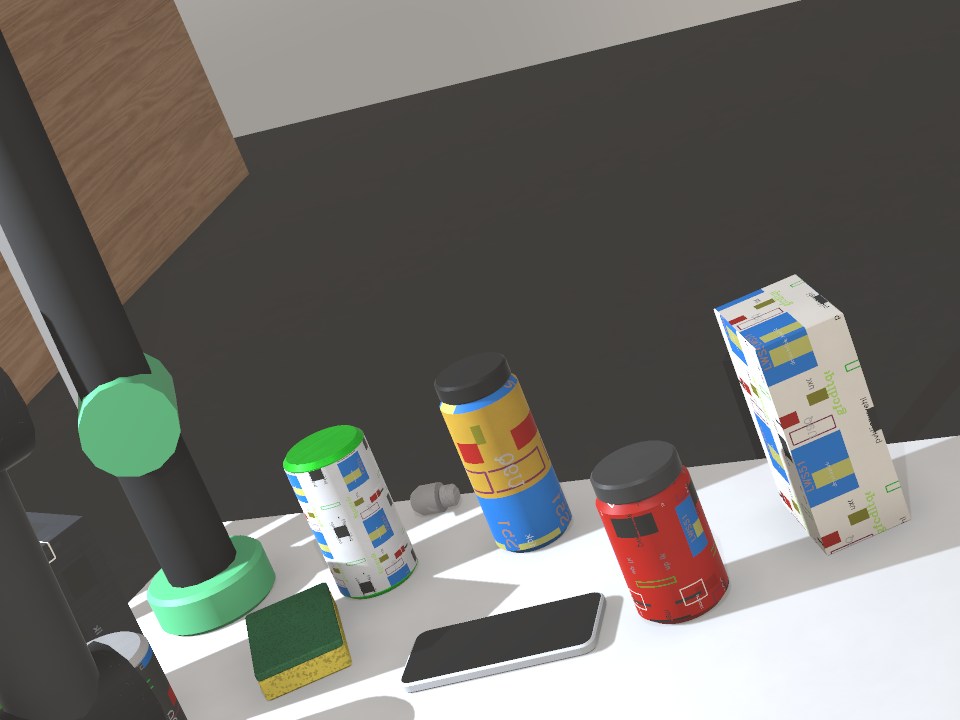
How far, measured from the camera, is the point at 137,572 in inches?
154.90

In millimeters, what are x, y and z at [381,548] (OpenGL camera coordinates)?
(-75, -143, -1557)

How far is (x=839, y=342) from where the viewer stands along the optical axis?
133.1 centimetres

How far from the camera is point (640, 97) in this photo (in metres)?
5.639

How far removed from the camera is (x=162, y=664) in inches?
63.05

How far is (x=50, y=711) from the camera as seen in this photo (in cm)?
119.4

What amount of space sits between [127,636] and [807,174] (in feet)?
11.081

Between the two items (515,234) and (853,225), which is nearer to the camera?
(853,225)

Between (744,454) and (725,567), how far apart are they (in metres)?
2.045

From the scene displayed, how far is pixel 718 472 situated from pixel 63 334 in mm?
507

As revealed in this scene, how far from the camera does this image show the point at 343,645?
1481 mm

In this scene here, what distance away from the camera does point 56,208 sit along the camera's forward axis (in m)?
1.519

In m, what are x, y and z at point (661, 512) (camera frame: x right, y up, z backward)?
(0.118, -0.099, -1.333)

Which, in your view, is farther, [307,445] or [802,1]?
[802,1]

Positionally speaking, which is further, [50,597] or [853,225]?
[853,225]

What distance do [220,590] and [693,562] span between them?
434 mm

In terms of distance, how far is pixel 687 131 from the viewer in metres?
5.197
